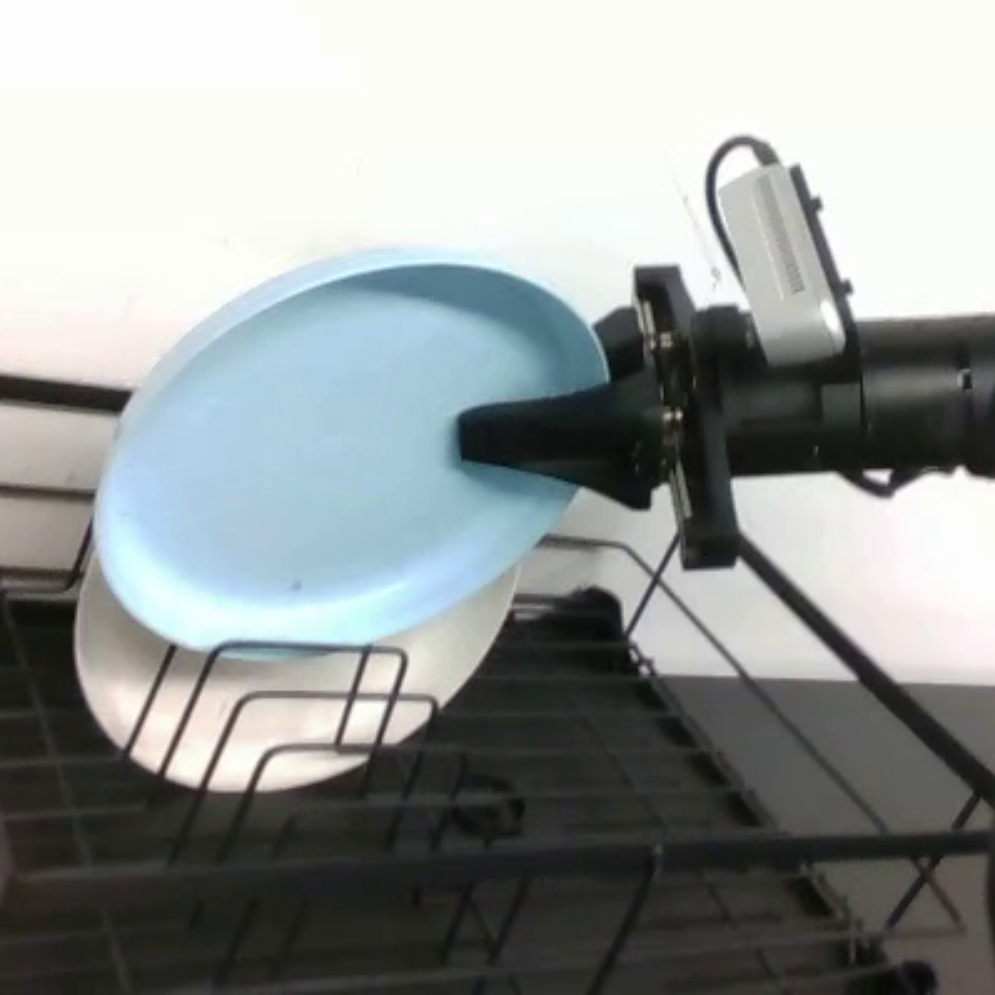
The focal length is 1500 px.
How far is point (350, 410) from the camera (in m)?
0.559
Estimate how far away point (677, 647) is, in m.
0.920
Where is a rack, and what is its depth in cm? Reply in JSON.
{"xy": [509, 871], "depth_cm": 47.3}
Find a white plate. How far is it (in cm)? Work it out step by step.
Location: (422, 664)
Opposite edges: (79, 673), (466, 683)
Size in the image = √((466 − 79)² + (683 − 673)²) = 387 px
Actual size ≈ 17.1 cm
Depth = focal length × actual size / size in the image = 1500 × 17.1 / 387 = 66.3 cm
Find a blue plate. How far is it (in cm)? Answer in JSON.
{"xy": [288, 497], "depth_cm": 56.9}
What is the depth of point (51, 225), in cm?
62.8
